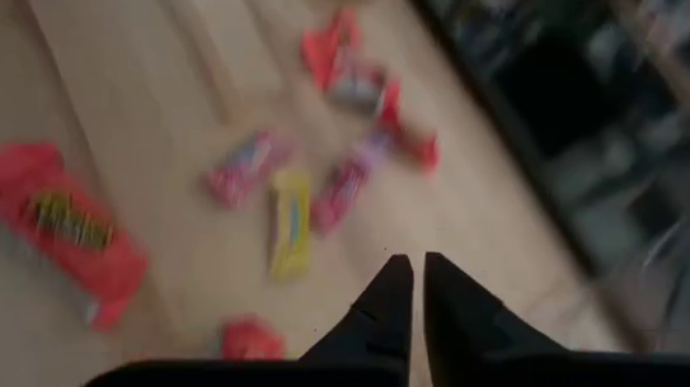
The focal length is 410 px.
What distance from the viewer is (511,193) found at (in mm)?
419

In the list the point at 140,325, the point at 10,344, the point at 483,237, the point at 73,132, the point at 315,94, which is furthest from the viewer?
the point at 483,237

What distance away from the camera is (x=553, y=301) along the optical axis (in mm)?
367

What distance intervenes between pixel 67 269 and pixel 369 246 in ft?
0.542

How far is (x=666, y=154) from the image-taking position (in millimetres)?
2544

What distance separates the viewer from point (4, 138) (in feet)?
0.613

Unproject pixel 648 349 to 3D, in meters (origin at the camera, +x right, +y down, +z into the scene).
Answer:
(0.312, 0.161, 0.401)

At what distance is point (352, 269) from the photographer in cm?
25.9

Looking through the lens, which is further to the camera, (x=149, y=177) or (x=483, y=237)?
(x=483, y=237)

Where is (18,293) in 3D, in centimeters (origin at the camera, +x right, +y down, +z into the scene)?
(-12.5, 3.9, 16.4)

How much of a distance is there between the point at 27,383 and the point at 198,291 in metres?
0.069

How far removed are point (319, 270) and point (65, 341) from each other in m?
0.123

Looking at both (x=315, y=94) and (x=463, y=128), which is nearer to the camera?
(x=315, y=94)

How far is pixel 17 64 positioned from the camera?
0.205m

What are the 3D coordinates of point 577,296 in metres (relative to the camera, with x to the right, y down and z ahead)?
(0.232, 0.103, 0.396)

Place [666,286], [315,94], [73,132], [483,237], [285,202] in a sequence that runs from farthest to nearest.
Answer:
[666,286], [483,237], [315,94], [285,202], [73,132]

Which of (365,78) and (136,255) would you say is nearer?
(136,255)

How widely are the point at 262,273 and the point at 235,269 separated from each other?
0.014 metres

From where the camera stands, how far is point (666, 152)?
2.548m

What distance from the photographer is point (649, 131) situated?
2.401m

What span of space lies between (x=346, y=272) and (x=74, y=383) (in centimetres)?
14.2

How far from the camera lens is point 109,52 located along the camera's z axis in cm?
23.6

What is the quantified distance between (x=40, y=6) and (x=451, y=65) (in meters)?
0.385
